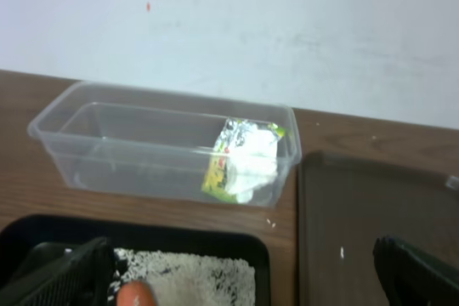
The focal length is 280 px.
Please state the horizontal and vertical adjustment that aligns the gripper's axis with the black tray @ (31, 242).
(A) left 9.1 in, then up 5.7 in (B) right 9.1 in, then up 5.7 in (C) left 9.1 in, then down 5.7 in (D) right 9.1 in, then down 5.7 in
C
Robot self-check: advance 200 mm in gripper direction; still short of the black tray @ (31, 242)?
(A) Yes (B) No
B
